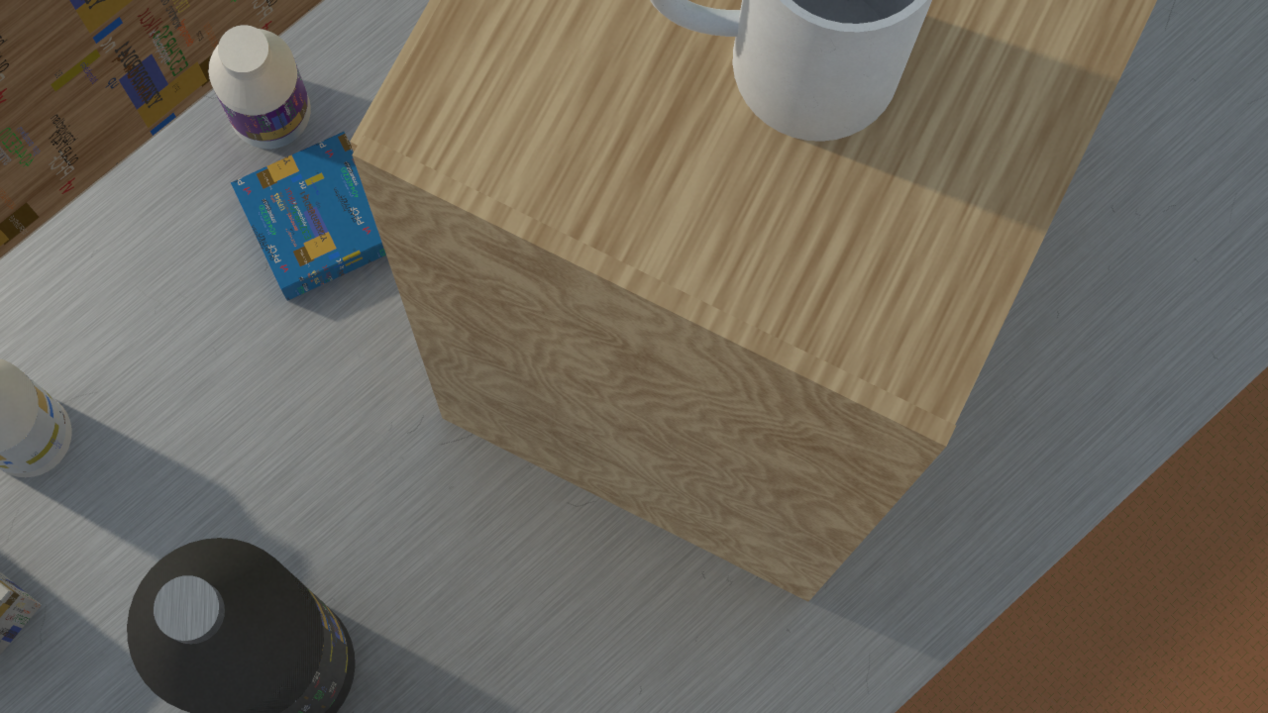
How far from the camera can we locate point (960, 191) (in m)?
0.814

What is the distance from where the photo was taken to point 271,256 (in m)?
1.302

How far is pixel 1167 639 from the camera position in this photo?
222.3 centimetres

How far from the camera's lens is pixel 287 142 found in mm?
1344

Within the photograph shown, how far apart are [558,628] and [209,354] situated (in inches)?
10.94

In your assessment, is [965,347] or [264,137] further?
[264,137]

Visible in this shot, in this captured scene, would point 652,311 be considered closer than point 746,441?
Yes

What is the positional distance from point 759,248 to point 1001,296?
0.094 metres

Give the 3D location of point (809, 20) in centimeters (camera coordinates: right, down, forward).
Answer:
(5.9, -11.3, 70.9)

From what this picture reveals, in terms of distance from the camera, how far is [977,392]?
4.329 ft

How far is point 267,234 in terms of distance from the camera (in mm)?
1305

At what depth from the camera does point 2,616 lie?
4.020ft

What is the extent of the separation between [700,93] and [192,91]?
1468 millimetres

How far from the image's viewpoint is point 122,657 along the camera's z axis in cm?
127.1

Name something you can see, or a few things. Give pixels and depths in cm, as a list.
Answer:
- box (311, 216): 130.8 cm

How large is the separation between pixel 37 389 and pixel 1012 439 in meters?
0.592

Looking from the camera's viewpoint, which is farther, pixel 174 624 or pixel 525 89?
pixel 174 624

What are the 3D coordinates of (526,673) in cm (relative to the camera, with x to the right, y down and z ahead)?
(-6.5, 19.2, 127.4)
